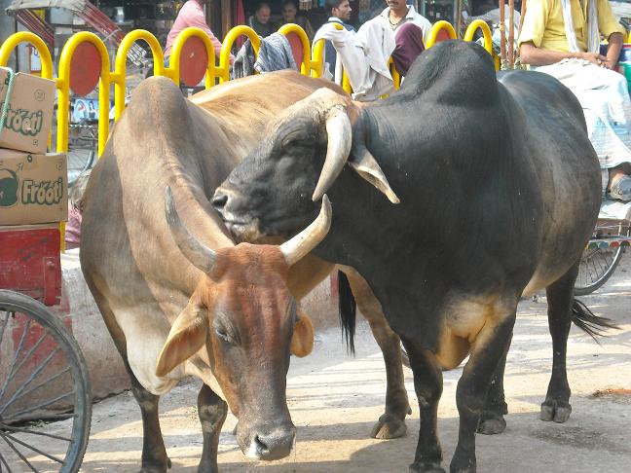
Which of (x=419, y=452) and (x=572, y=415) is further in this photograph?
(x=572, y=415)

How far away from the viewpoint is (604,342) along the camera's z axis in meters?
6.77

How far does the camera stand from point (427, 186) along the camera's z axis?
4.04m

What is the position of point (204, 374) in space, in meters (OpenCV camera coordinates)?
(-0.39, 0.49, 3.59)

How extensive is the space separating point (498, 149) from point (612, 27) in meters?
4.20

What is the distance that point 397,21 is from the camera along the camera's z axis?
26.0ft

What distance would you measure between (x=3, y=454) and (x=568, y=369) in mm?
3339

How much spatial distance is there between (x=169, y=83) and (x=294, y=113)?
2.38ft

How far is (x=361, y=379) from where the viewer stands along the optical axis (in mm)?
5980

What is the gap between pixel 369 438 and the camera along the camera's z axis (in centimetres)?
503

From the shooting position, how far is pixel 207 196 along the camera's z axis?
165 inches

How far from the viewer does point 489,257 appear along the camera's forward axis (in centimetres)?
411

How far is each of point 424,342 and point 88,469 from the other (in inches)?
62.5

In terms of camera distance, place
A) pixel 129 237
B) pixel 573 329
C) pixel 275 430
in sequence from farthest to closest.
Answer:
pixel 573 329, pixel 129 237, pixel 275 430

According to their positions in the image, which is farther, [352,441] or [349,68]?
[349,68]

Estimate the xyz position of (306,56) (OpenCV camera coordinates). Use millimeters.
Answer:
(-65, -1254, 7105)

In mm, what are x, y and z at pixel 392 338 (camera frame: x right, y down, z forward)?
(402, 528, 5285)

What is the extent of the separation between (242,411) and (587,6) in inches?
222

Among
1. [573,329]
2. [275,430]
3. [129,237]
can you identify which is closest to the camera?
[275,430]

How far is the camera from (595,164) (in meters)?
5.24

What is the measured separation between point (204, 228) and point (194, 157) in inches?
26.0

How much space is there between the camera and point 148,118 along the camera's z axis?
13.6 ft

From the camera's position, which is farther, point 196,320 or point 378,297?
point 378,297
